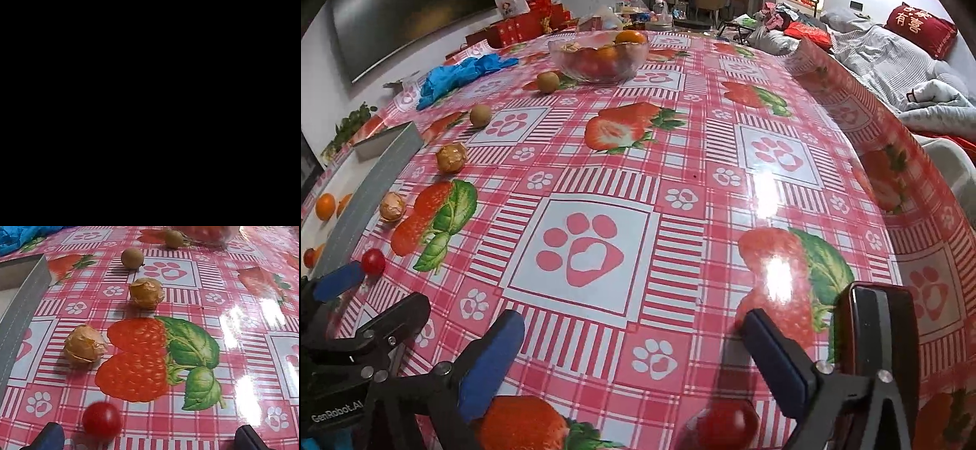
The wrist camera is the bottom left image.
Prompt: Determine the physical width of the cherry tomato seen at (101, 422). In inches, please.
Response: 0.8in

Prompt: Depth reading at the cherry tomato seen at (101, 422) (inches)?
Response: 3.9in

